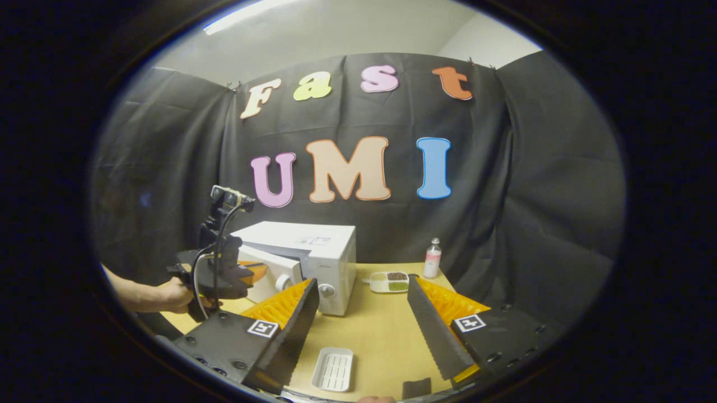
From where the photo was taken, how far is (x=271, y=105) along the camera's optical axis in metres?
0.771

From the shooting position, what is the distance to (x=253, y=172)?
0.816m

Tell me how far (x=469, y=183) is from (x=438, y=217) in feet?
0.750

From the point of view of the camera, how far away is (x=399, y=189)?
0.753 m

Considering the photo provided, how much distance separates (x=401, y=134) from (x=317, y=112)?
1.405 ft

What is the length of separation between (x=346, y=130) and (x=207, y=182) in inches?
34.82

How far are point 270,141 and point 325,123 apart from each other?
31.1 cm

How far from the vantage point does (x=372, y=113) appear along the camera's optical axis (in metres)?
0.720

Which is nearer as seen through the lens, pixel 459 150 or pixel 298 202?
pixel 459 150

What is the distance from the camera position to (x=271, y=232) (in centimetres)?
57.3

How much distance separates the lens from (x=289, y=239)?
1.656 ft

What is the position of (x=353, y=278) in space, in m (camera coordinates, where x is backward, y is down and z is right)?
(-0.594, 0.300, -0.023)

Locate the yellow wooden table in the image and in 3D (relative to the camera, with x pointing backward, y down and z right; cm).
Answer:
[381, 330], at (-38.0, 39.9, 6.0)

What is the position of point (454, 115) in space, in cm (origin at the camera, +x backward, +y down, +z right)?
(-65.3, -48.1, 44.4)

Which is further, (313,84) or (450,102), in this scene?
(313,84)

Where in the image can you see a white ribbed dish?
[333, 368]

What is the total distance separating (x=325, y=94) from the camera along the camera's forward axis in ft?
2.429

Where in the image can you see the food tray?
(390, 281)

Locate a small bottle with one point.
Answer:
(432, 257)

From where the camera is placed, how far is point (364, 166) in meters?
0.754
